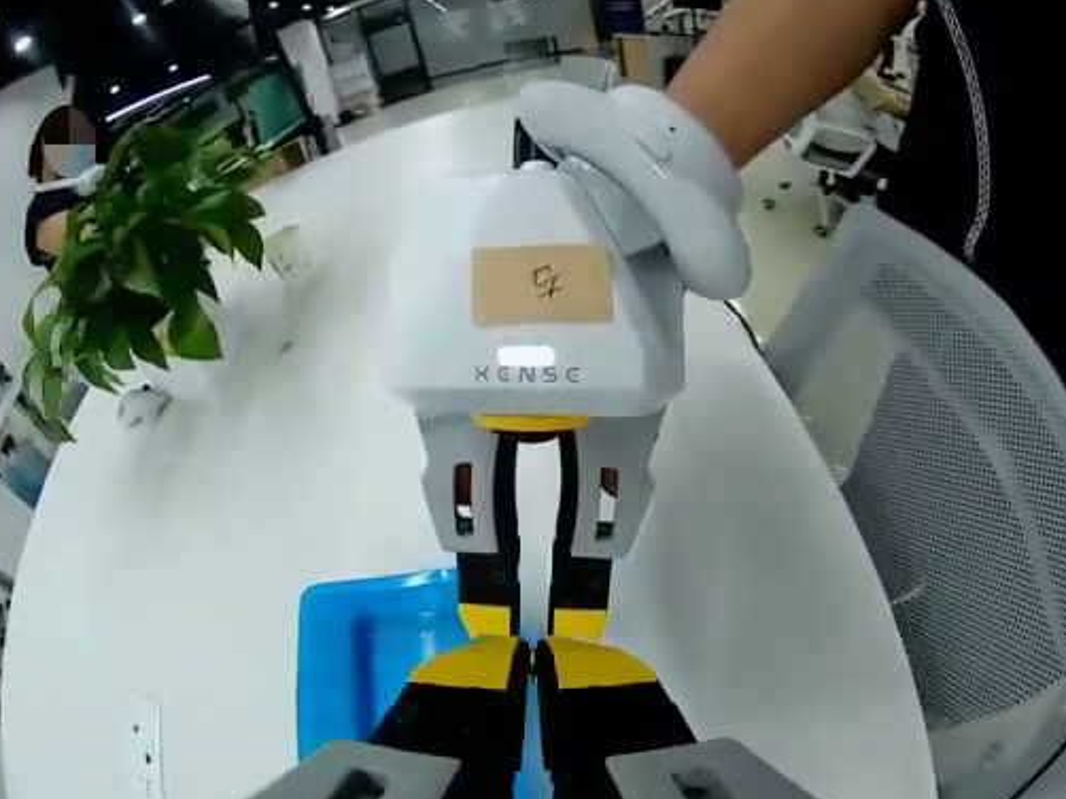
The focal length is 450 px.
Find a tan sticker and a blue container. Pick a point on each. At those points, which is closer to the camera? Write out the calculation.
Tan sticker: pixel (523, 283), depth ≈ 7.8 cm
Blue container: pixel (366, 630), depth ≈ 26.5 cm
Compare the depths: 7.8 < 26.5
Closer: tan sticker
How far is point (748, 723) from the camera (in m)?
0.193
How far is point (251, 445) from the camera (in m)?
0.400
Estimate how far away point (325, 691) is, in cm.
21.3
